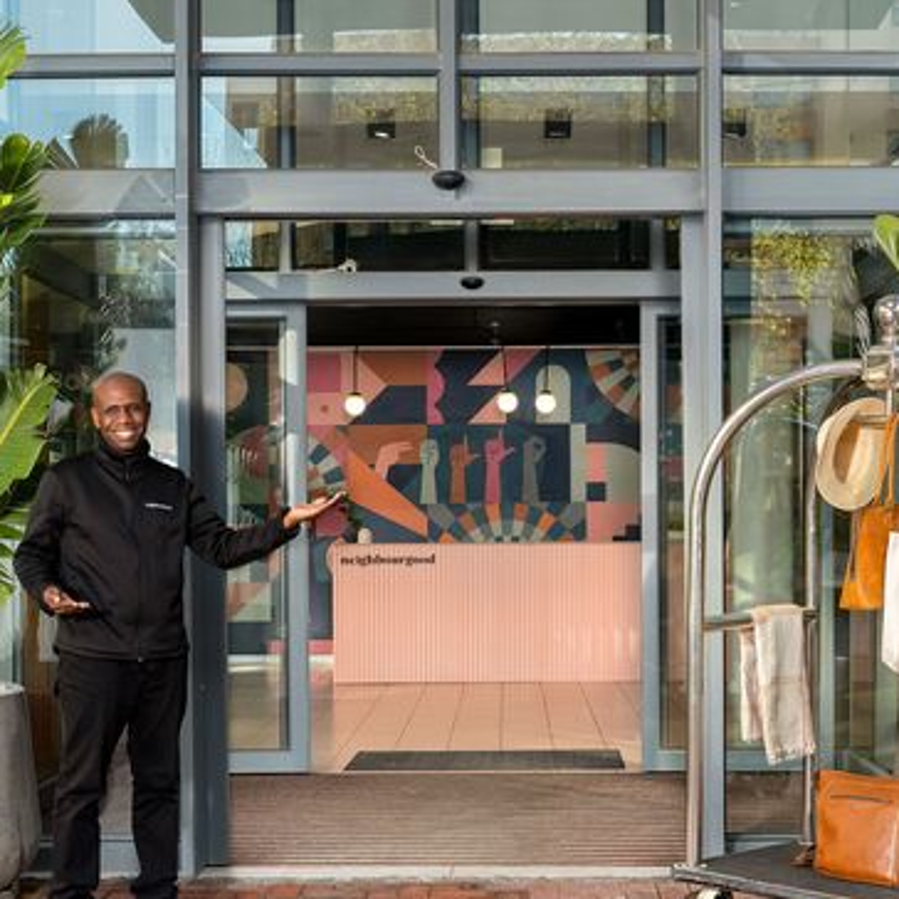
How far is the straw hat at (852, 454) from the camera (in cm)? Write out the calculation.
Edge pixels: (856, 398), (850, 512)
Physical size ≈ 32.1 cm
Apparent size = √((856 - 850)² + (512 - 398)²) = 114 px
Focal length ≈ 1640 px
Depth = focal length · physical size / apparent size = 1640 · 32.1 / 114 = 461.8 cm
